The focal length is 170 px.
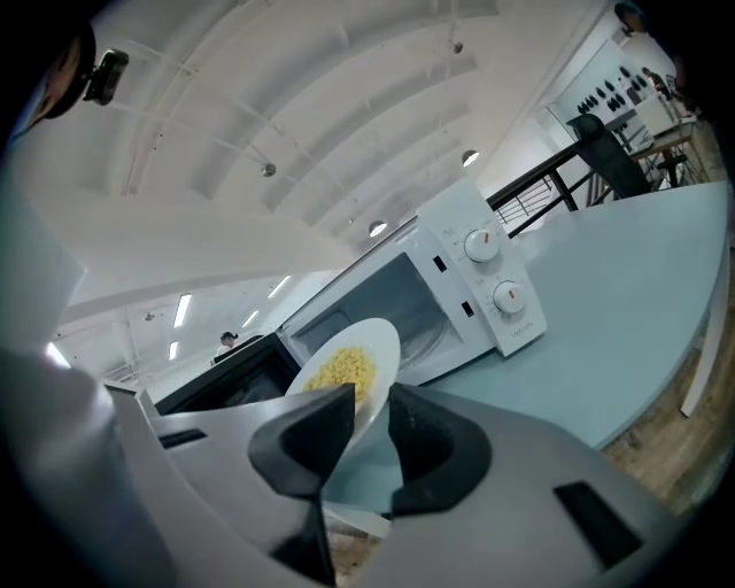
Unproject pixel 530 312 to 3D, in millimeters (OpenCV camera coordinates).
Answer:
(223, 23, 191)

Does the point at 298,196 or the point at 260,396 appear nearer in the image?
the point at 260,396

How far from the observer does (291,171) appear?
2714mm

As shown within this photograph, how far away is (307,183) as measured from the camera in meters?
3.20

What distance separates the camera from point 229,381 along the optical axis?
8.53 inches

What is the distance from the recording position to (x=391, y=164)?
12.720 feet

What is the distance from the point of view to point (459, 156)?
13.558 ft

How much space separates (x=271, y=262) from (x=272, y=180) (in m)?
1.56

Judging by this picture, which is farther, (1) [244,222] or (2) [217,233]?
(1) [244,222]

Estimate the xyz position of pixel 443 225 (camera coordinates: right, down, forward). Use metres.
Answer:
(0.092, -0.088, 0.198)

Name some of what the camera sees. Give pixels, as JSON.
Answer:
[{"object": "plate", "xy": [379, 343]}]

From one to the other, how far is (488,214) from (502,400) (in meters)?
0.24

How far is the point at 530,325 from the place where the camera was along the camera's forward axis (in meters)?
0.19

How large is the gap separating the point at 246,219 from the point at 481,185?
6.29m

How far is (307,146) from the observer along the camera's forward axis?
2.44 metres

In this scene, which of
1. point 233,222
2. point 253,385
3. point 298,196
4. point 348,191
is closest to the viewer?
point 253,385

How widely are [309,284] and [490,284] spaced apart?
569.0 centimetres

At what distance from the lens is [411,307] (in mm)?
543
